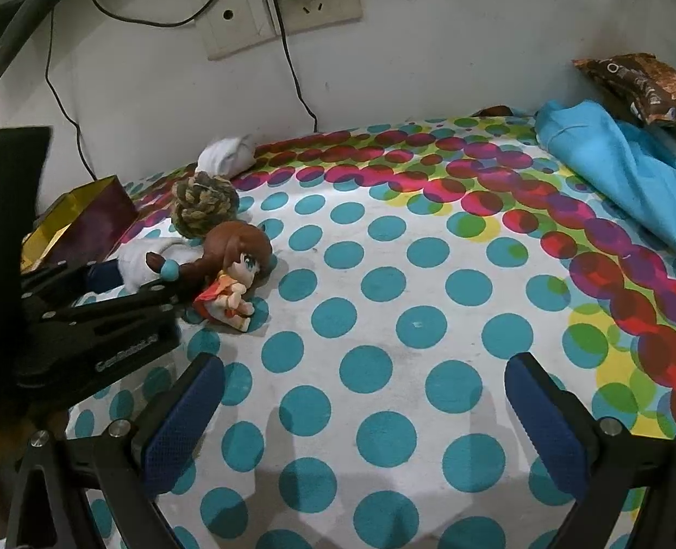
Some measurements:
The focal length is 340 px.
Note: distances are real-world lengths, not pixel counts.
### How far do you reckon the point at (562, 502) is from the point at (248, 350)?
About 16.6 cm.

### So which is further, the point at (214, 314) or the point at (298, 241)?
The point at (298, 241).

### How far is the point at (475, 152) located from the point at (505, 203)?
About 7.5 cm.

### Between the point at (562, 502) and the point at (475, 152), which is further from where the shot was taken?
The point at (475, 152).

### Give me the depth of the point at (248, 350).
About 17.4 cm.

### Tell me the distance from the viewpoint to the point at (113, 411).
About 16.5 cm.

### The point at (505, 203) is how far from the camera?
About 19.9 cm.

